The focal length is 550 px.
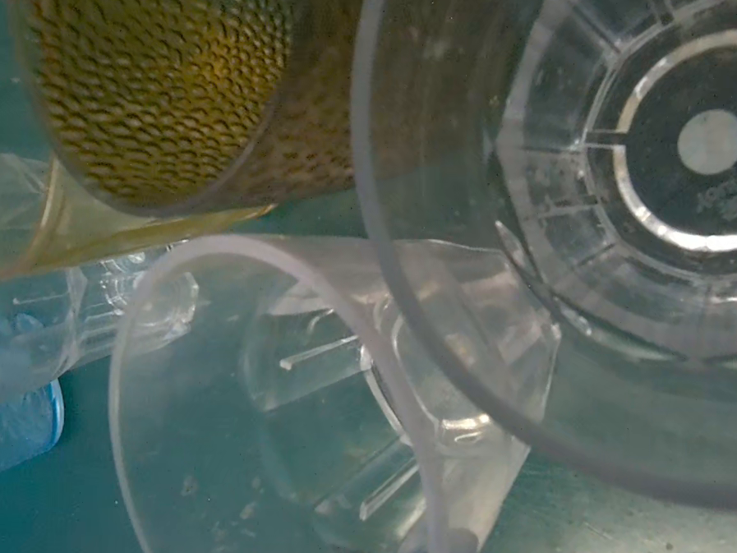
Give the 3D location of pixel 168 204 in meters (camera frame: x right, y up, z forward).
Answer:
(-0.033, 0.011, 0.095)

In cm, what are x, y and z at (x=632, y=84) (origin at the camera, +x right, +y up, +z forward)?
(6.5, 4.4, 13.5)

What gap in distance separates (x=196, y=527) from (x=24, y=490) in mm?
315

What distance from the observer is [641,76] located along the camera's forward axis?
0.13 metres

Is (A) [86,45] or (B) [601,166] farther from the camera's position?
(B) [601,166]

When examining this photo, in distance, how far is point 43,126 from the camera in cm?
10.9

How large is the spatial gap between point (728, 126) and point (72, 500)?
14.39 inches

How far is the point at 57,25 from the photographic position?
0.375ft

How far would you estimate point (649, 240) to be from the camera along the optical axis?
135 mm

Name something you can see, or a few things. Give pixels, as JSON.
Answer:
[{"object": "clear glass", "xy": [272, 440]}]

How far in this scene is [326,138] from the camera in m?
0.09

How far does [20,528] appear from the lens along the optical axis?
1.248ft

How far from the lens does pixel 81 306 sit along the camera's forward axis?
0.20m

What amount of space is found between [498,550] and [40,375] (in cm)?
16.6

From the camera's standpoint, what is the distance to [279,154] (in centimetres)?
8.4

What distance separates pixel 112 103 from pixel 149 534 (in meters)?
0.09
